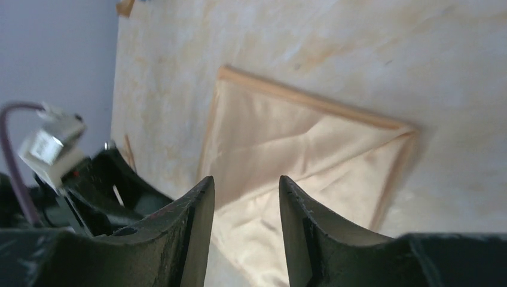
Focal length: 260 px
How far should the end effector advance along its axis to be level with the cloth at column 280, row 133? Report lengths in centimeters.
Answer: 11.2 cm.
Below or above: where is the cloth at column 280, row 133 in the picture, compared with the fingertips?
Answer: Above.
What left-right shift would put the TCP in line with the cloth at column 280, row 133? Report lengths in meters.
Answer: Right by 0.034 m.
